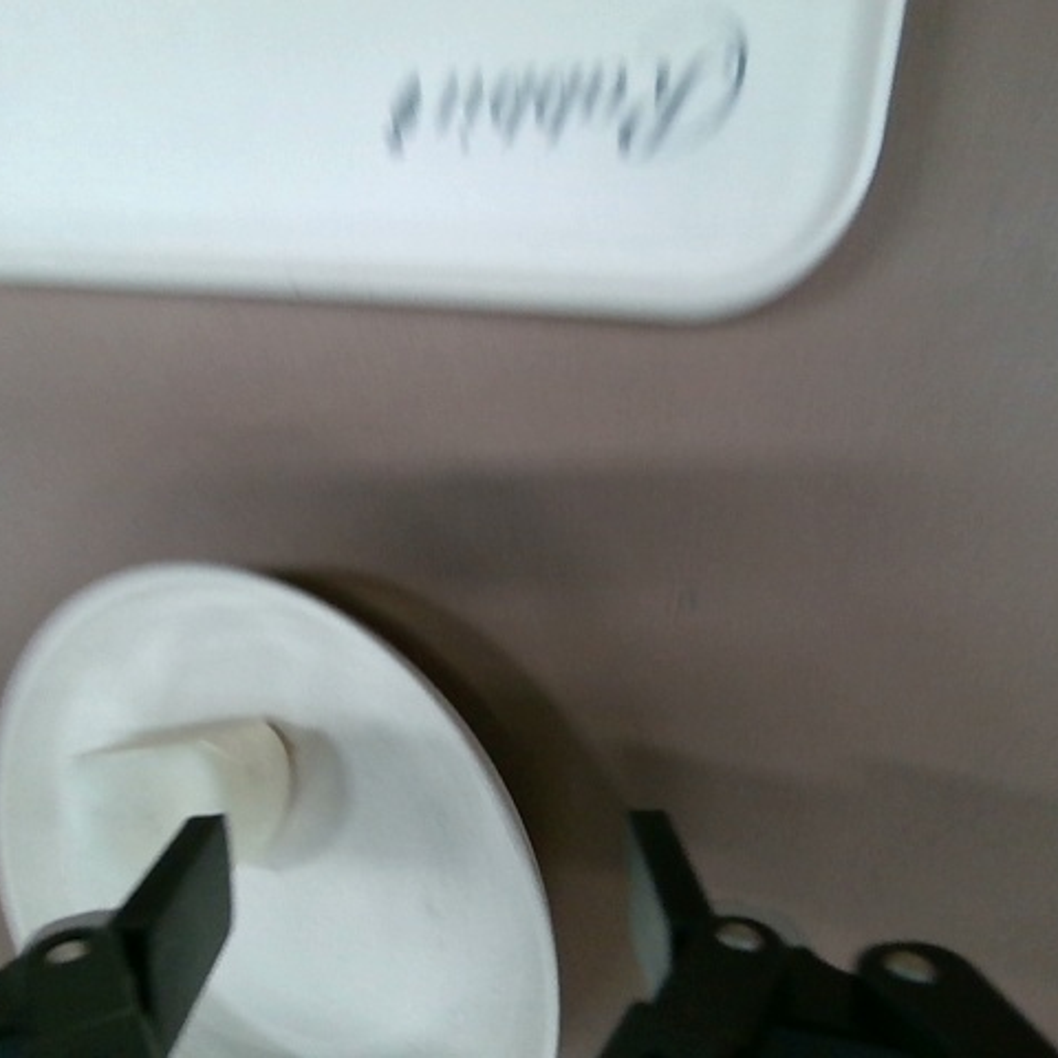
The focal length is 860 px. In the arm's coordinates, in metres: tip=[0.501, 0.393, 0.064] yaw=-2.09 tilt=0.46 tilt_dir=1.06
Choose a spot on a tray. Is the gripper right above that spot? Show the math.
Tray: at (217, 157)
Spot straight below the gripper: (550, 734)
Gap right in the image ≈ -0.093 m
Gap up in the image ≈ 0.154 m
Image right, in the arm's axes = (cos(yaw), sin(yaw)) = (cos(-2.09), sin(-2.09)) = (-0.496, -0.868)
Image up, in the arm's axes = (-sin(yaw), cos(yaw)) = (0.868, -0.496)
Move = gap right · image right + gap up · image up = -0.093 · (-0.496, -0.868) + 0.154 · (0.868, -0.496) = (0.180, 0.004) m
Goal = tip + move = (0.501, 0.393) + (0.180, 0.004) = (0.681, 0.397) m
Distance to move = √(0.180² + 0.004²) = 0.180 m
Lined up (within 0.02 m)? 0.180 ≥ 0.02, so no
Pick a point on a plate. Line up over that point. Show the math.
Plate: at (371, 929)
Spot straight below the gripper: (550, 734)
Gap right in the image ≈ -0.049 m
Gap up in the image ≈ -0.061 m
Image right, in the arm's axes = (cos(yaw), sin(yaw)) = (cos(-2.09), sin(-2.09)) = (-0.496, -0.868)
Image up, in the arm's axes = (-sin(yaw), cos(yaw)) = (0.868, -0.496)
Move = gap right · image right + gap up · image up = -0.049 · (-0.496, -0.868) + (-0.061) · (0.868, -0.496) = (-0.029, 0.073) m
Goal = tip + move = (0.501, 0.393) + (-0.029, 0.073) = (0.472, 0.466) m
Distance to move = √((-0.029)² + 0.073²) = 0.079 m
Already lined up (within 0.02 m)? 0.079 ≥ 0.02, so no
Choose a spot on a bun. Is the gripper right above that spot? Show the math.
Bun: at (225, 772)
Spot straight below the gripper: (550, 734)
Gap right in the image ≈ -0.072 m
Gap up in the image ≈ -0.007 m
Image right, in the arm's axes = (cos(yaw), sin(yaw)) = (cos(-2.09), sin(-2.09)) = (-0.496, -0.868)
Image up, in the arm's axes = (-sin(yaw), cos(yaw)) = (0.868, -0.496)
Move = gap right · image right + gap up · image up = -0.072 · (-0.496, -0.868) + (-0.007) · (0.868, -0.496) = (0.030, 0.066) m
Goal = tip + move = (0.501, 0.393) + (0.030, 0.066) = (0.531, 0.459) m
Distance to move = √(0.030² + 0.066²) = 0.072 m
Lined up (within 0.02 m)? 0.072 ≥ 0.02, so no
